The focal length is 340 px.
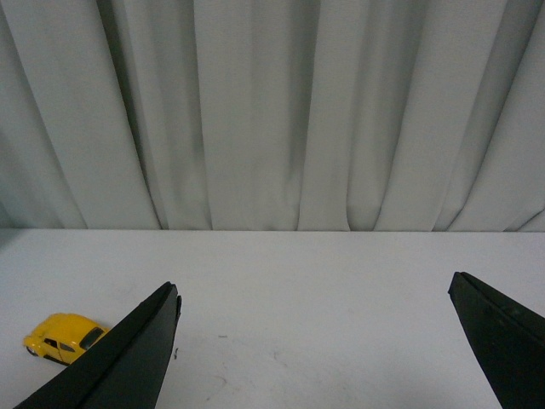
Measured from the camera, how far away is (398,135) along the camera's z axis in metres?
0.484

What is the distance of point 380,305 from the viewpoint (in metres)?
0.449

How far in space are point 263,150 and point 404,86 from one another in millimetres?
210

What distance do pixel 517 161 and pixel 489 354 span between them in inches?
19.82

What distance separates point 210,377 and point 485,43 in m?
0.488

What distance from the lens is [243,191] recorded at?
53.8 centimetres

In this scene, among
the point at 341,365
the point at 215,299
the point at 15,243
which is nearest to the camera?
the point at 341,365

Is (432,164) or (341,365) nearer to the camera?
(341,365)

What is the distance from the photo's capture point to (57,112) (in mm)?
460

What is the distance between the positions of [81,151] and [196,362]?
1.140 ft

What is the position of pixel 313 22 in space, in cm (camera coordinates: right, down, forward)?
(5.0, -22.7, 41.1)

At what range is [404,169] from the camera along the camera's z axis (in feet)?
1.628

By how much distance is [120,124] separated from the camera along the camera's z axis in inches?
18.73

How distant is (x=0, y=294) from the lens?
1.549 ft

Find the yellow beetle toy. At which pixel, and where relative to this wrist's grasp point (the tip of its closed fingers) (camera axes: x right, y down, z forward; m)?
[61, 336], offset (-0.231, 0.114, 0.255)

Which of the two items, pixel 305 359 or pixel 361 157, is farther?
pixel 361 157

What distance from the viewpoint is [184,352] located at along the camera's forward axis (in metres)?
0.388

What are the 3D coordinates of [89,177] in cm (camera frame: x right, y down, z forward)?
(-28.8, -4.9, 53.1)
